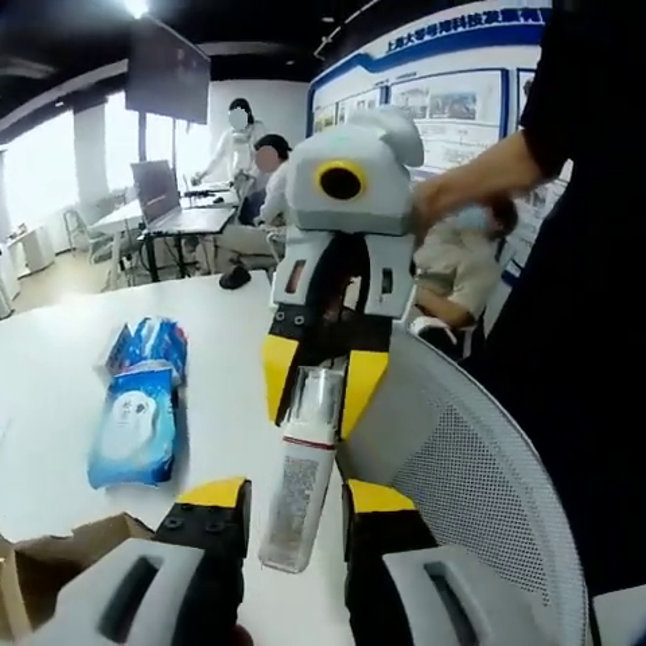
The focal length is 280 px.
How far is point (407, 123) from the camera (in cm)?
12.4
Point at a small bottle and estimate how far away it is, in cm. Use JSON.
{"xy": [312, 416], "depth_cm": 14.8}
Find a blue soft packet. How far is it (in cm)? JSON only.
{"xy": [136, 434], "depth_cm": 29.2}
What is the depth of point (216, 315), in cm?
57.4
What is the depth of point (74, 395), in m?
0.374
